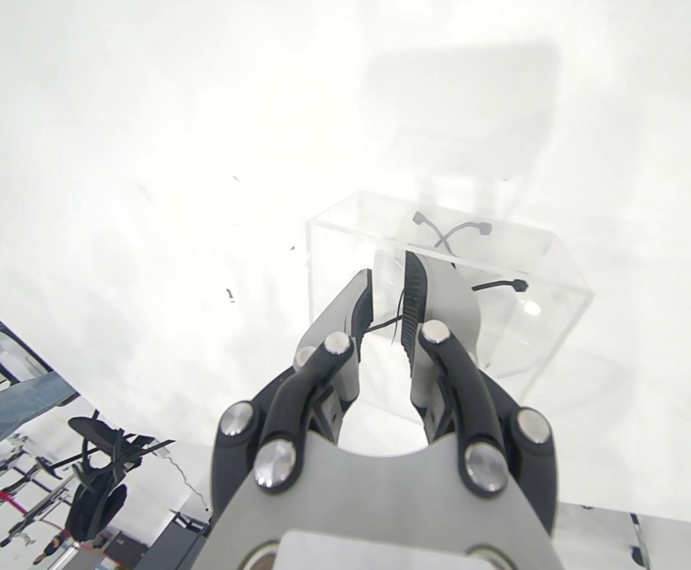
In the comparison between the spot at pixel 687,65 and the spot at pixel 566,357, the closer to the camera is the spot at pixel 687,65.
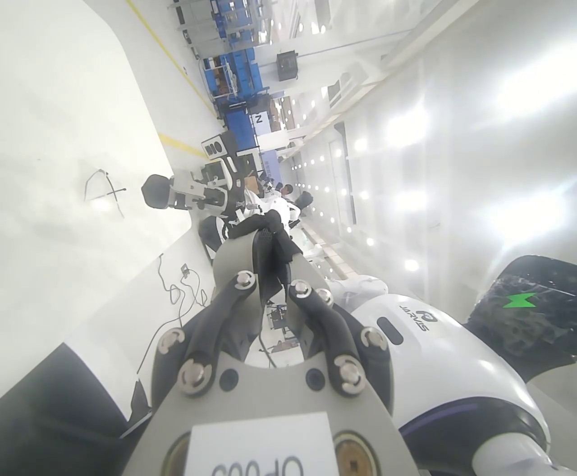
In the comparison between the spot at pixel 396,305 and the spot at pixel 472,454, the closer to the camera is the spot at pixel 472,454.
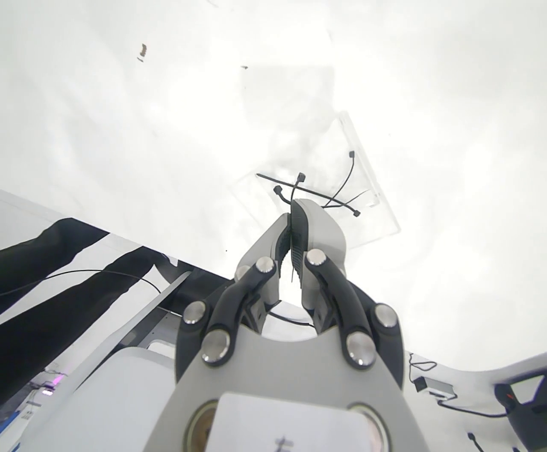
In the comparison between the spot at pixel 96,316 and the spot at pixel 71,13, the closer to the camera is the spot at pixel 71,13.
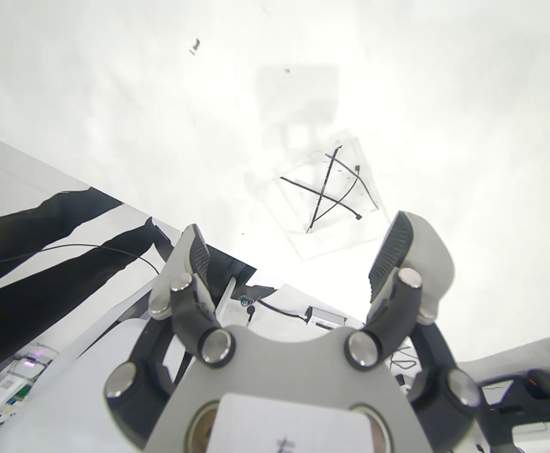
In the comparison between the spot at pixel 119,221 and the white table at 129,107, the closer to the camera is the white table at 129,107.
